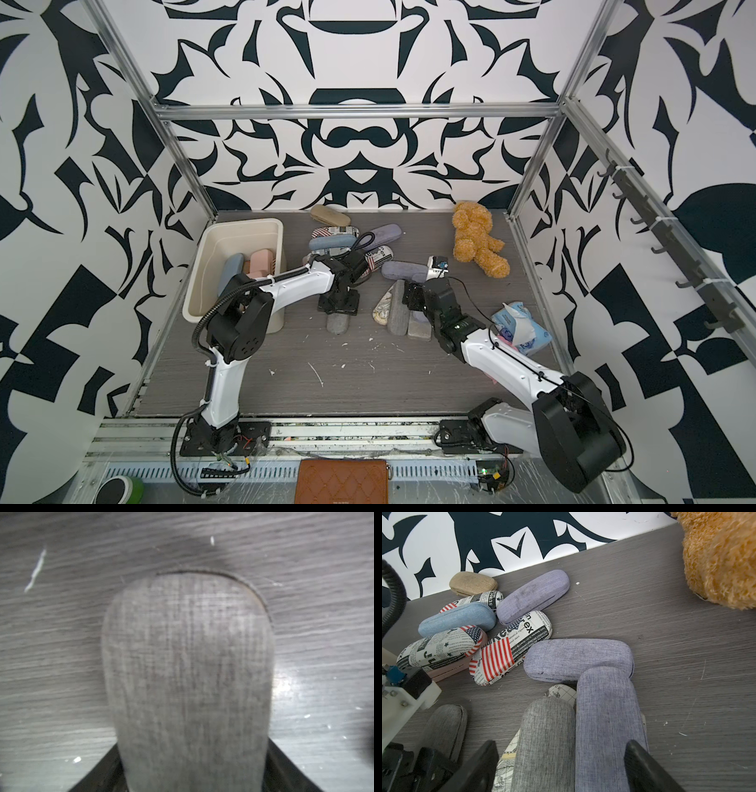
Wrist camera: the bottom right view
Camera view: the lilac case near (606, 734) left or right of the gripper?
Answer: Right
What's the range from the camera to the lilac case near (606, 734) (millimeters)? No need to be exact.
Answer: Around 153 millimetres
